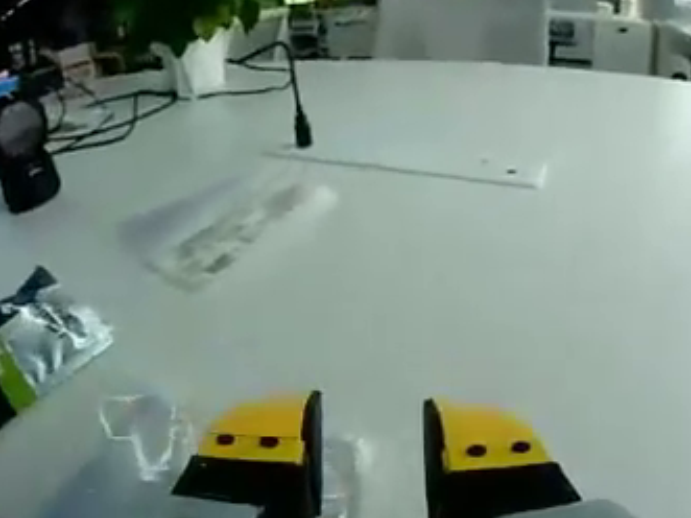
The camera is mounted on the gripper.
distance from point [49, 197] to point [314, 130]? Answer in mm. 342 mm.
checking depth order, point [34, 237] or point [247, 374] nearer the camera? Point [247, 374].
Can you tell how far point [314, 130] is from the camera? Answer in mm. 527 mm.
